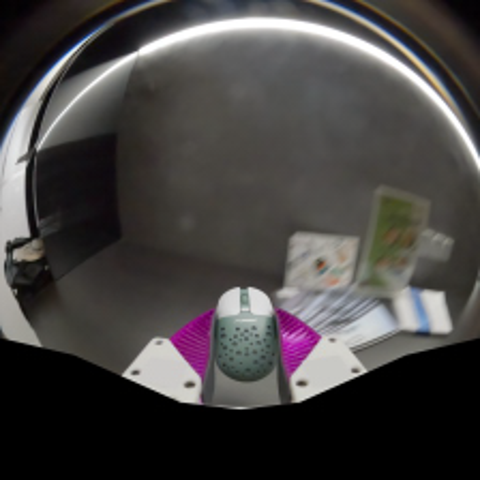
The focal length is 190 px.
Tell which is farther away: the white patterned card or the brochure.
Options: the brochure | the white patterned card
the white patterned card
